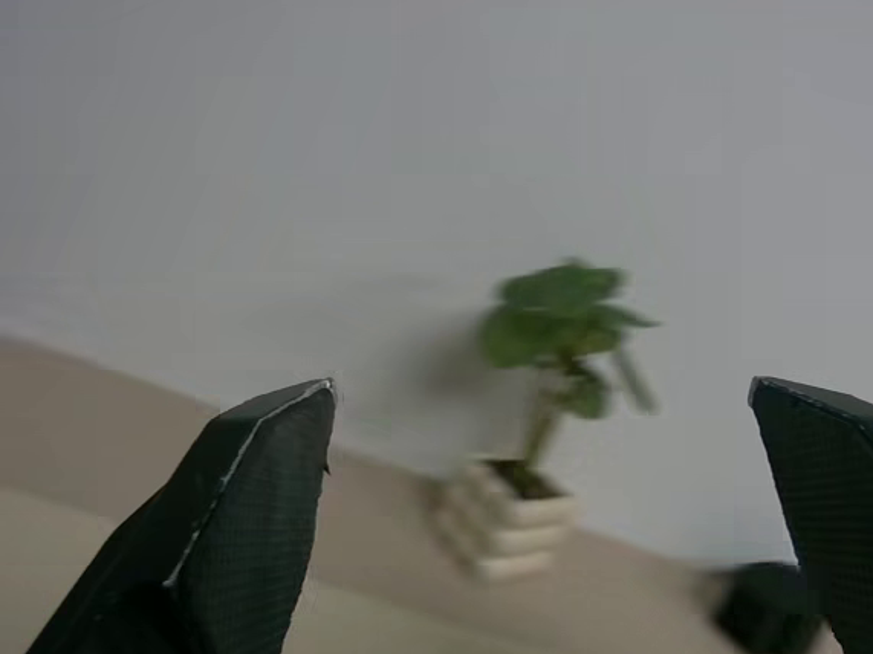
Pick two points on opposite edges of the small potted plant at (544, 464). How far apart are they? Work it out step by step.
True size: about 26.9 cm
Edges: (519, 575), (591, 266)
Apparent size = sqrt((591 - 519)^2 + (575 - 266)^2) = 317 px
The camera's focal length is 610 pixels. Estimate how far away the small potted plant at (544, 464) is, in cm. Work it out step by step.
Depth = focal length * true size / apparent size = 610 * 26.9 / 317 = 51.8 cm
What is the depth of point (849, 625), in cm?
7.6
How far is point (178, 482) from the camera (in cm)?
6.6
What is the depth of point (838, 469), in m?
0.078
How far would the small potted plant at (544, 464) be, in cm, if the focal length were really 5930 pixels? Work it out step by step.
Depth = focal length * true size / apparent size = 5930 * 26.9 / 317 = 503.2 cm
